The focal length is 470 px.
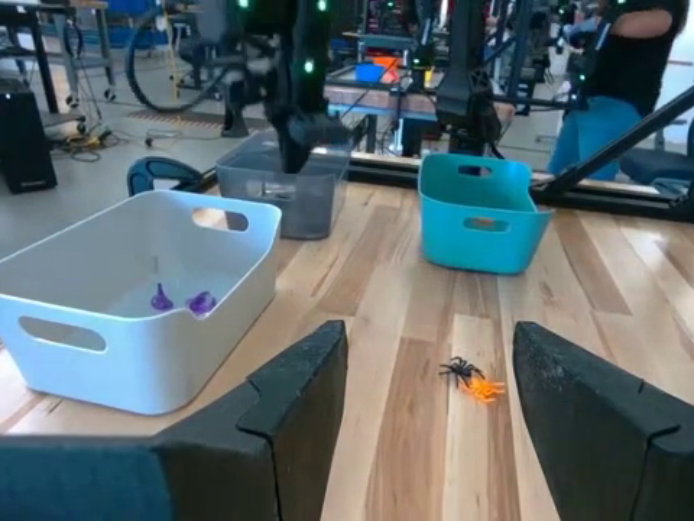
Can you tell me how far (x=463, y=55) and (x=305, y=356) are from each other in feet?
2.098

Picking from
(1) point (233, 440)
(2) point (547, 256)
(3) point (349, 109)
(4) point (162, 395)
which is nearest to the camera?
(1) point (233, 440)

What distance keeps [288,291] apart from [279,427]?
15.83 inches

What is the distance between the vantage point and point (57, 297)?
1.206 feet

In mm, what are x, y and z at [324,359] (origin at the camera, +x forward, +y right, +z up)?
(83, -4, -17)

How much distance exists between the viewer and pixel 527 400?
0.093 m

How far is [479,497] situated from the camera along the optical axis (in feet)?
0.871

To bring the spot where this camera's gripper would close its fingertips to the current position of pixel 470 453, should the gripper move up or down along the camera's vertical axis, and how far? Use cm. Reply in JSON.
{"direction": "down", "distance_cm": 10.4}

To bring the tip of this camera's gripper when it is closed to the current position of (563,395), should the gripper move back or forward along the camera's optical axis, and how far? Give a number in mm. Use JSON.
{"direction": "back", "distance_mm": 30}

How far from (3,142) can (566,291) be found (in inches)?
138.69

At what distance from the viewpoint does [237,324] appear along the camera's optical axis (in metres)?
0.375

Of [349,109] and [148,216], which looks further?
[349,109]

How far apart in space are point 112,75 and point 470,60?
19.186 feet

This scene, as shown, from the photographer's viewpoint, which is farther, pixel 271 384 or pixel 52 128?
pixel 52 128

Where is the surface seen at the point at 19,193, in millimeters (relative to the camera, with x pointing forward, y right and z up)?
(3131, -2045, 422)

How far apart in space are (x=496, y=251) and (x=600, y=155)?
0.320m

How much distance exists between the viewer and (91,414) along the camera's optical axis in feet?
1.052

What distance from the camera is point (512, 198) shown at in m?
0.627

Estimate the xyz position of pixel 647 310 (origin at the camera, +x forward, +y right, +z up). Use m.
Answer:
(0.446, 0.305, -0.051)

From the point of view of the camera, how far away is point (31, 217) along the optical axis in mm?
2814

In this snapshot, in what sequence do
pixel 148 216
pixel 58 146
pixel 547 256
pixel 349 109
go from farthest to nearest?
pixel 58 146
pixel 349 109
pixel 547 256
pixel 148 216

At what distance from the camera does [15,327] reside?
303 millimetres

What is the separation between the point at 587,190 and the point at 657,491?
767mm

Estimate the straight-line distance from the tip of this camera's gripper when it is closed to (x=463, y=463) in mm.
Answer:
215

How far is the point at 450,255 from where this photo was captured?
19.71 inches

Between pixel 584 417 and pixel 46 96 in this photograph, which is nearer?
pixel 584 417

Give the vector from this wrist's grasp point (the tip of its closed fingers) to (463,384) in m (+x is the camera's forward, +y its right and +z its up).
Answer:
(0.241, 0.068, -0.074)
